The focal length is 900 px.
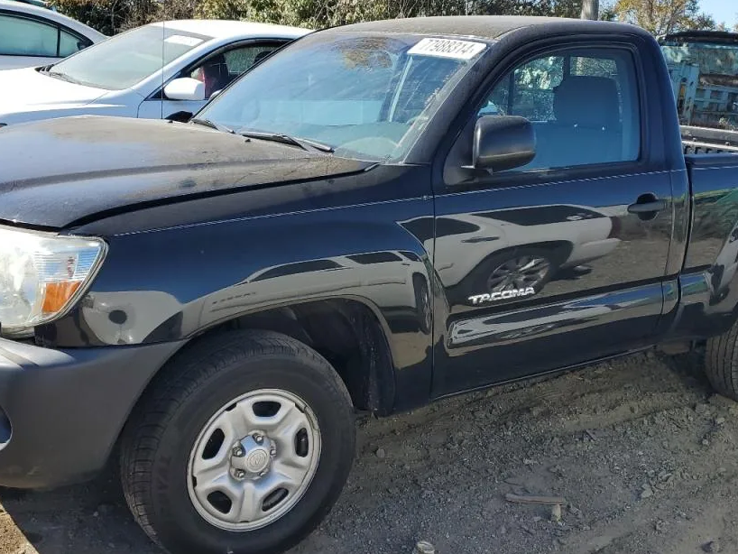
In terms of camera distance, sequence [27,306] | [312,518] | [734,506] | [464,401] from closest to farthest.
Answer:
1. [27,306]
2. [312,518]
3. [734,506]
4. [464,401]

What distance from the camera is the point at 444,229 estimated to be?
124 inches

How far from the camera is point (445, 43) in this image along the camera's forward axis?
360cm

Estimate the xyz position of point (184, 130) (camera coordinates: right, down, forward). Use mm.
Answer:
(-761, -605, 3729)

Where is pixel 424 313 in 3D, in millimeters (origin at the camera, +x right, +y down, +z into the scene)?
(194, 127, 3139)

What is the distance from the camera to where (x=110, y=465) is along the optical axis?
3.38 metres

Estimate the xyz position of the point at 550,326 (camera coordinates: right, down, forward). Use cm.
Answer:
(72, 19, 354)

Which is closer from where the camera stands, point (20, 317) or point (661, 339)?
point (20, 317)

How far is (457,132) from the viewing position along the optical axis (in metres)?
3.26

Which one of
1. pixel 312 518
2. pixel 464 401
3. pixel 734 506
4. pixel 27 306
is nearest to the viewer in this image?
pixel 27 306

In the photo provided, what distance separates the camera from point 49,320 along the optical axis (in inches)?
101

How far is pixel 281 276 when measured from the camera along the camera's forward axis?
2792mm

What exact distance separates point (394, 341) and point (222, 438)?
669mm

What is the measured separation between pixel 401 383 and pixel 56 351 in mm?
1199

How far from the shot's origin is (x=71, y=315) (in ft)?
8.36

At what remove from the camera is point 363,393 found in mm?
3276

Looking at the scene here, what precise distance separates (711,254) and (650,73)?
2.80 feet

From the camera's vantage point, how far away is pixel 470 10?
1513 centimetres

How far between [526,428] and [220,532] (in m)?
1.80

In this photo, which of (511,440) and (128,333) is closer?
(128,333)

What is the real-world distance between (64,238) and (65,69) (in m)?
5.03

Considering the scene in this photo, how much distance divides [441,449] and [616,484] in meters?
0.76

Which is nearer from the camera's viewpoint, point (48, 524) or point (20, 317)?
point (20, 317)
